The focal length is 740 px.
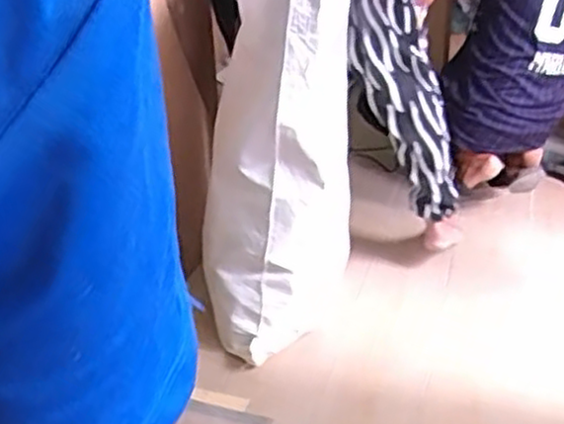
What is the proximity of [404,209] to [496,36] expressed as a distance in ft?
2.011

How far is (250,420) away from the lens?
142.1 cm

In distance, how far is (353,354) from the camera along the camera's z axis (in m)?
1.650

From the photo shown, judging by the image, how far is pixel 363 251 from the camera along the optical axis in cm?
203.4

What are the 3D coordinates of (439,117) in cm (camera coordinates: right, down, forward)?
(39.9, -24.1, 188.1)

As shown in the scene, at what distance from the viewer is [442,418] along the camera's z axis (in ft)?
4.851

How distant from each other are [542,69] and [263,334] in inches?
42.84

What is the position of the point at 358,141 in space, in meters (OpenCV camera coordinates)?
(0.272, -0.252, 2.648)

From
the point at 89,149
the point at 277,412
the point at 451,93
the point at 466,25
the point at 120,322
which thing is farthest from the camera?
the point at 466,25

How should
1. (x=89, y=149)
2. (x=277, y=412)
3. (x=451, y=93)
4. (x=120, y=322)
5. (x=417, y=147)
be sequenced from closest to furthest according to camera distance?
(x=89, y=149), (x=120, y=322), (x=277, y=412), (x=417, y=147), (x=451, y=93)

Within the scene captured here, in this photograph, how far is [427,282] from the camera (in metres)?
1.979

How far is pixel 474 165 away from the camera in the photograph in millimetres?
2219

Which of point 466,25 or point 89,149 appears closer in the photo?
point 89,149

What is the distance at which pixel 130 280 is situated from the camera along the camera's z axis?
187 millimetres

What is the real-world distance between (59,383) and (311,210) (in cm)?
136.7

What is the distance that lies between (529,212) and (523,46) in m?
0.549

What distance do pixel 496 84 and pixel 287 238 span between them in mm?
871

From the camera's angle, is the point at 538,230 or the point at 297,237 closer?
the point at 297,237

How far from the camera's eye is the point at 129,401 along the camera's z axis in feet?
0.746

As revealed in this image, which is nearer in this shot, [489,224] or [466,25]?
[489,224]

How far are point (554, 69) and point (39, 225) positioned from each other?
6.865 feet

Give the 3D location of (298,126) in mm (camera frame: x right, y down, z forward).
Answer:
(33, -170, 1457)

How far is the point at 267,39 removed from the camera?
145.8 centimetres
